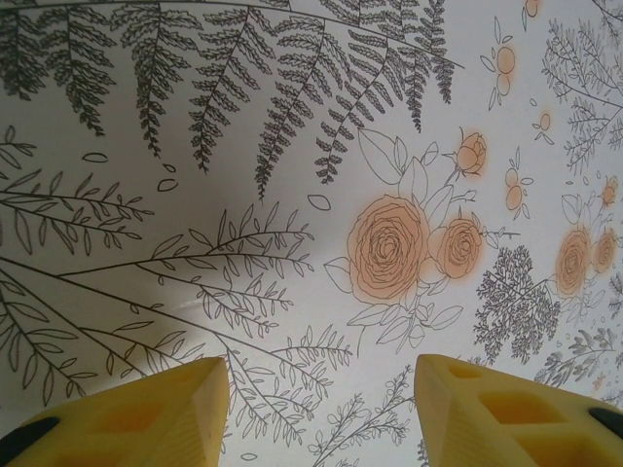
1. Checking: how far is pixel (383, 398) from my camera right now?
approx. 0.149m
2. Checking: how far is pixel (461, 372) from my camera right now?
approx. 0.080m
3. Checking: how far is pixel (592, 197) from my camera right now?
approx. 0.221m
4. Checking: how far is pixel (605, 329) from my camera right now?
approx. 0.258m
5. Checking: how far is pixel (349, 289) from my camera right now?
approx. 0.132m
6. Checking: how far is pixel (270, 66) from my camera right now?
approx. 0.106m
